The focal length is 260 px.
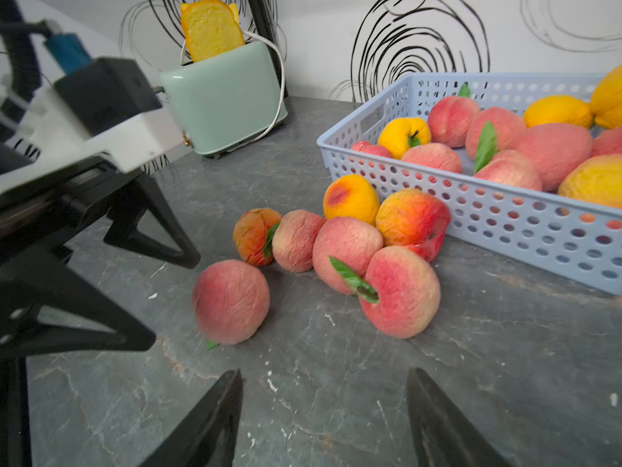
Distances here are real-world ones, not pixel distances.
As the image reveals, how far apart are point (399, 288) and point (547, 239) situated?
145 millimetres

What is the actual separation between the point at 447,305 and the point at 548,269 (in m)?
0.097

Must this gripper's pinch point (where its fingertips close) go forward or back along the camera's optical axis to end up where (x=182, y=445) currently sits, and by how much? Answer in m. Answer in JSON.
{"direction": "back", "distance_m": 0.033}

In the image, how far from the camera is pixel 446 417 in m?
0.067

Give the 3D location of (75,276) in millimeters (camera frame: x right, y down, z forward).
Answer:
(-122, 21, 142)

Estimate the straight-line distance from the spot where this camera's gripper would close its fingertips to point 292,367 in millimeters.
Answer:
155

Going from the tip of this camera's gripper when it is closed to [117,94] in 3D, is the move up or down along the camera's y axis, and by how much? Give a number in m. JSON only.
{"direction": "up", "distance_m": 0.112}

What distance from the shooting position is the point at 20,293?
12.8 centimetres

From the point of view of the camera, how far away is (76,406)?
0.263 m

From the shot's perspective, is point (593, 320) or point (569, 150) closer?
point (593, 320)

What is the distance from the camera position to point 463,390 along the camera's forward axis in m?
0.190

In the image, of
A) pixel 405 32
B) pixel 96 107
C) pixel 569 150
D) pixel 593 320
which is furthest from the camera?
pixel 405 32

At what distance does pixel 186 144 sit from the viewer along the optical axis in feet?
1.928

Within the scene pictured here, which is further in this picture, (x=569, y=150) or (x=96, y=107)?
(x=569, y=150)

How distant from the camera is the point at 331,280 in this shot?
0.242 meters

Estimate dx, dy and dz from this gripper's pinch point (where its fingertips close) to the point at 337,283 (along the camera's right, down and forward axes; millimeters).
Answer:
(19, -7, 145)

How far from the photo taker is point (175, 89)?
0.510m

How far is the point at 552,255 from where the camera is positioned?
218 millimetres

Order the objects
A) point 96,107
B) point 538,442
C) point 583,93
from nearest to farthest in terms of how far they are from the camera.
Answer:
point 96,107 < point 538,442 < point 583,93

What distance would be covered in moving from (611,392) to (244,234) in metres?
0.328

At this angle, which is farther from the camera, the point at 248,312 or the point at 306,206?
the point at 306,206

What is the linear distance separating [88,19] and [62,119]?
618 mm

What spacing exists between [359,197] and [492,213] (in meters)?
0.127

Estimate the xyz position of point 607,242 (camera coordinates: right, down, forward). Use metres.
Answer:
(0.224, 0.006, 0.185)

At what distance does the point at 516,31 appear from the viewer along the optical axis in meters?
0.409

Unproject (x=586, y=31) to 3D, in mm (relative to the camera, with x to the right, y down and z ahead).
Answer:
(401, -273, 356)

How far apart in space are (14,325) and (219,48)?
0.535 meters
